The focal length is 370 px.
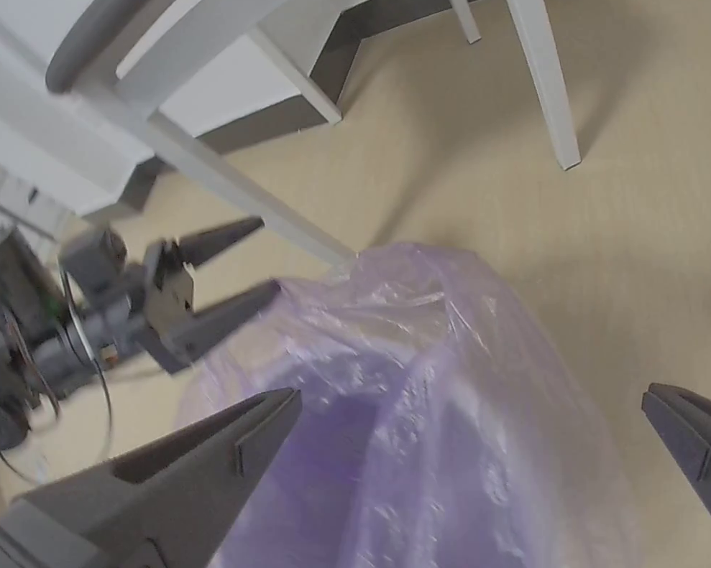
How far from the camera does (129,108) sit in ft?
0.924

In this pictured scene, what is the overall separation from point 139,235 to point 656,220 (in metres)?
1.314

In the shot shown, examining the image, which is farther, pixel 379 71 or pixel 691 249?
pixel 379 71

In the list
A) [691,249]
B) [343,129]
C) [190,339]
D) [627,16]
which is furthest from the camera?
[343,129]

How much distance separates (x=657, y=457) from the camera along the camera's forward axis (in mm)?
269

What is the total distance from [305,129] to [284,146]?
0.066m

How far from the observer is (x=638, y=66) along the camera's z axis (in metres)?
0.369

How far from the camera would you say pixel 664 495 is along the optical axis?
0.834ft

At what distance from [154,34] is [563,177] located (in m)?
0.455

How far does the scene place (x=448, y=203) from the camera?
0.503m

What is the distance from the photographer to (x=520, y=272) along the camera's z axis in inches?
16.12

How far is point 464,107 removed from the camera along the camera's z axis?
54.2cm

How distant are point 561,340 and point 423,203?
27.7 centimetres

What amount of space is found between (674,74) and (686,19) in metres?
0.140

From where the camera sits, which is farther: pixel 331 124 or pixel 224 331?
pixel 331 124

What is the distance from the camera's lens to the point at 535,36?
25.0 centimetres

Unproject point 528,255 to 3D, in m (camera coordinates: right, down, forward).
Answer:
(0.203, -0.029, 0.409)

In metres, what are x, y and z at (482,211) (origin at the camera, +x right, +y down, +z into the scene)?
(0.165, -0.094, 0.466)

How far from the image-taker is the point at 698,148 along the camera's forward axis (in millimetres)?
298

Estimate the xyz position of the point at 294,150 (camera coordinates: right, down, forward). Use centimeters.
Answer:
(-14.1, -28.1, 78.8)

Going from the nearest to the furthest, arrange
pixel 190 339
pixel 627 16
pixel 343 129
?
1. pixel 190 339
2. pixel 627 16
3. pixel 343 129

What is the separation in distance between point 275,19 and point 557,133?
0.564m

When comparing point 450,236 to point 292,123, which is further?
point 292,123
